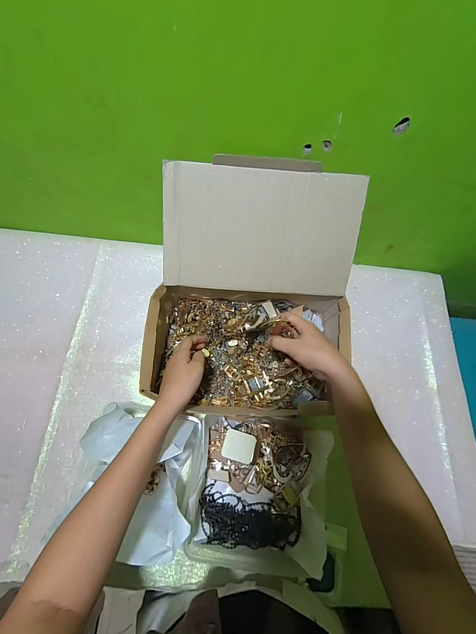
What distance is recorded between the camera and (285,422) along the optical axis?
1.520 ft

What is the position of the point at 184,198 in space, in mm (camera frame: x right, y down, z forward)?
(-83, -186, 420)

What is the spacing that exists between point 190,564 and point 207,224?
1.759ft

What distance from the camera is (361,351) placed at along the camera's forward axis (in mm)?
562

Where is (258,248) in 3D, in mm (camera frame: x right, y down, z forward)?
(34, -115, 448)

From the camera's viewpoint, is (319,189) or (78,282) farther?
(78,282)

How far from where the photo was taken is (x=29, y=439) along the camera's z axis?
45.8 centimetres

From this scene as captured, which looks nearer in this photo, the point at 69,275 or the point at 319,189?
the point at 319,189

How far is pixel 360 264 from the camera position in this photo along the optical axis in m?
0.615

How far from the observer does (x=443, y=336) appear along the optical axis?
547 mm

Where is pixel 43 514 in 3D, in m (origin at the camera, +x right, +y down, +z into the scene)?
(-0.310, 0.314, 0.427)

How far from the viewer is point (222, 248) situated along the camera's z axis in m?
0.452

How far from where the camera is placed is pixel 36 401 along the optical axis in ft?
1.579

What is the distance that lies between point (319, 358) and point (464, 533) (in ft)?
1.340

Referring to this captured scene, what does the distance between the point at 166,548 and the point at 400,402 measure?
0.457 metres

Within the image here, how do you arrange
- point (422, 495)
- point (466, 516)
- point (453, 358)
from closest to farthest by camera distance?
point (422, 495) → point (466, 516) → point (453, 358)

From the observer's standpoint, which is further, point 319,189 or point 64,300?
point 64,300

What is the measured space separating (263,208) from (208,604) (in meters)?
0.510

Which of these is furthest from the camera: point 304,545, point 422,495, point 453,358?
point 453,358

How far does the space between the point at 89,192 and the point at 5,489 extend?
52.0cm

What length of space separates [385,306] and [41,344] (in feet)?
2.322

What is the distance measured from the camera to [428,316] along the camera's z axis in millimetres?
566

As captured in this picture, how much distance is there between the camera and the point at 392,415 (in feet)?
1.684
